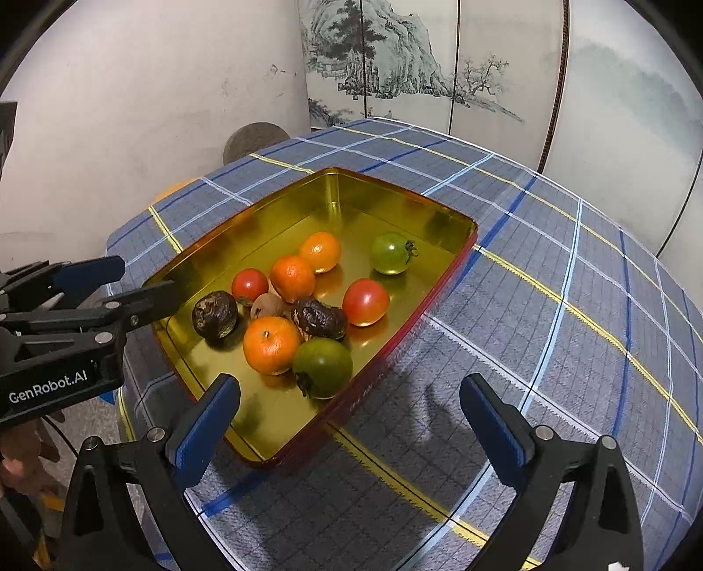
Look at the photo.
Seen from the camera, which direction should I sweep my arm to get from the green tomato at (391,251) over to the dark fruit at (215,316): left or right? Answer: left
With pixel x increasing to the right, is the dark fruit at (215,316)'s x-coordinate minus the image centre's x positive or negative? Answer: negative
